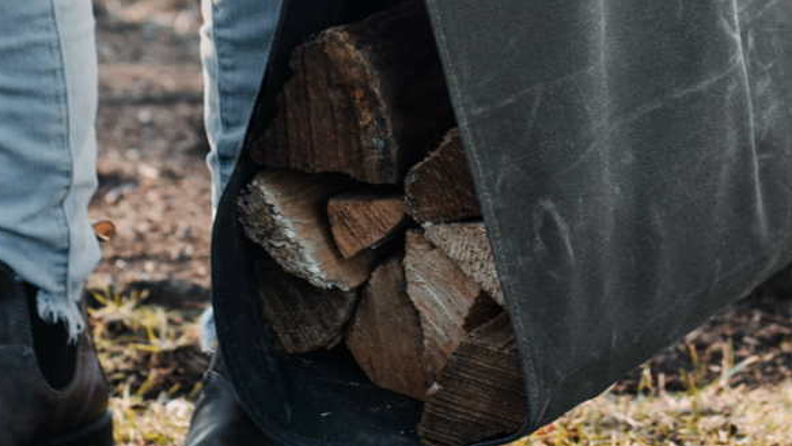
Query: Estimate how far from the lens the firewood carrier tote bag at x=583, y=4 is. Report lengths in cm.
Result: 132.6 cm.
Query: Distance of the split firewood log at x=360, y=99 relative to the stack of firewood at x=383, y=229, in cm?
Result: 10.4 cm.
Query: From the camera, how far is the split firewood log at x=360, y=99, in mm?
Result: 1434 mm.
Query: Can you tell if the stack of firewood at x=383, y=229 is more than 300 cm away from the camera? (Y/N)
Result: N.
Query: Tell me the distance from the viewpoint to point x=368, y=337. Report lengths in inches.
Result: 58.8 in.
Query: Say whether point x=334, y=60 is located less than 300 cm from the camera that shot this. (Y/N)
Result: Y.
